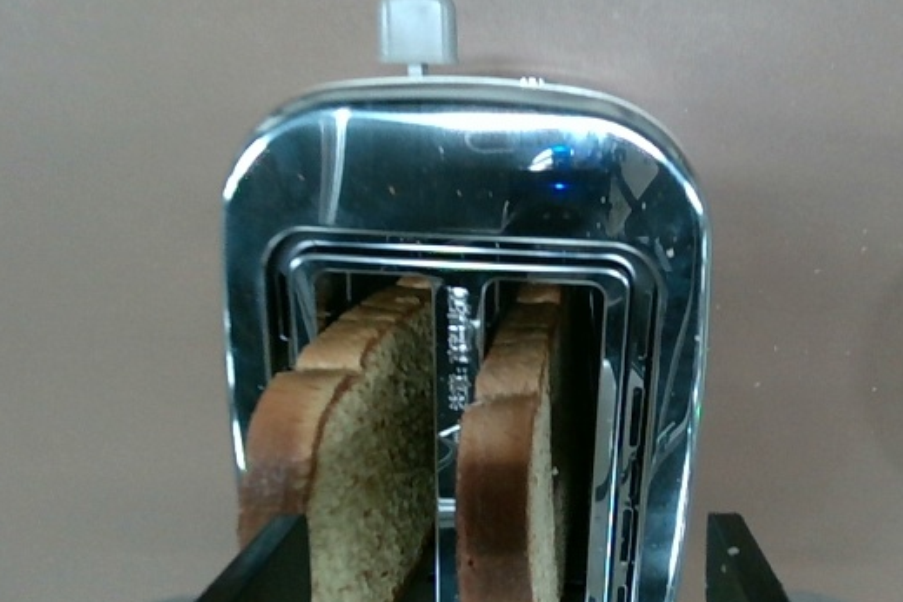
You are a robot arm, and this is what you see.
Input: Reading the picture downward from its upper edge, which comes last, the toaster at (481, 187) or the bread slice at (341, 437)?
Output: The bread slice
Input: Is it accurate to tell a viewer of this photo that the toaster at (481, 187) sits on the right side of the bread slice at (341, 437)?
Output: Yes
